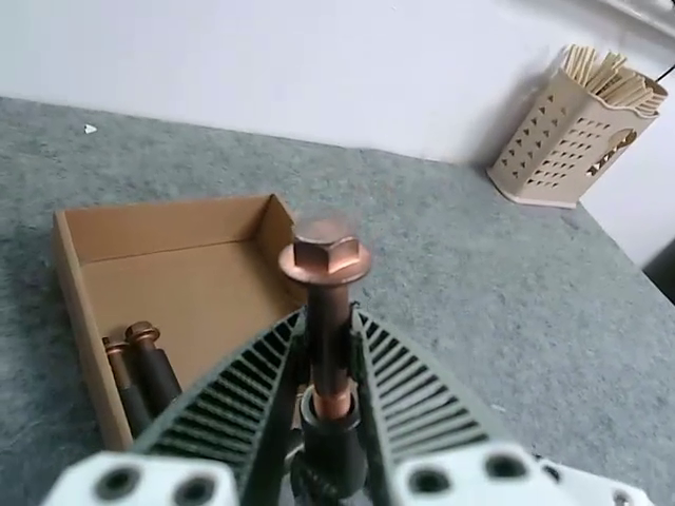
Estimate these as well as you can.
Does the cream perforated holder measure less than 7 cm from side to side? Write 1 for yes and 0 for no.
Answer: 0
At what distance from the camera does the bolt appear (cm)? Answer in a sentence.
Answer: In camera coordinates, the bolt has a depth of 10.8 cm.
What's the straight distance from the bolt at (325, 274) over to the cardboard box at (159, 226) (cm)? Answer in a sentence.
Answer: The distance of the bolt from the cardboard box is about 24.6 cm.
